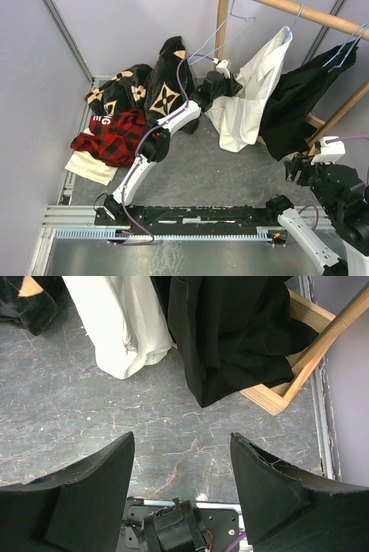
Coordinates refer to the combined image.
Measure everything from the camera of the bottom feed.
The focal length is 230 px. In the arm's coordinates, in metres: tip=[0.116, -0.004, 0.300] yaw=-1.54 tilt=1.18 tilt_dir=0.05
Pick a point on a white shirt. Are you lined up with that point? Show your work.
White shirt: pixel (121, 327)
Going straight down, the gripper lands at: (188, 466)
Offset right in the picture ≈ -0.074 m
Offset up in the picture ≈ 0.144 m
Picture right, in the arm's axes = (cos(yaw), sin(yaw)) = (cos(-1.54), sin(-1.54)) = (0.031, -1.000)
Picture up, in the arm's axes = (-sin(yaw), cos(yaw)) = (1.000, 0.031)
Move = offset right * picture right + offset up * picture up = -0.074 * (0.031, -1.000) + 0.144 * (1.000, 0.031) = (0.142, 0.078) m
Target = tip + move = (0.116, -0.004) + (0.142, 0.078) = (0.258, 0.074) m
Distance to move = sqrt(0.142^2 + 0.078^2) = 0.162 m
Lined up (within 0.02 m)? 0.162 >= 0.02, so no
